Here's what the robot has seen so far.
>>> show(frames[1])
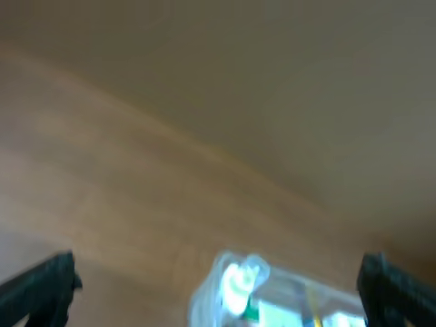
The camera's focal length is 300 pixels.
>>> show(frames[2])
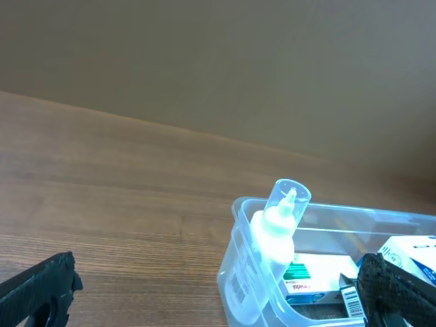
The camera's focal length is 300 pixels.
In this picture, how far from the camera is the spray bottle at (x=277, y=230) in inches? 9.2 inches
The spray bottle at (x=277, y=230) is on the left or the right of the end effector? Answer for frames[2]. right
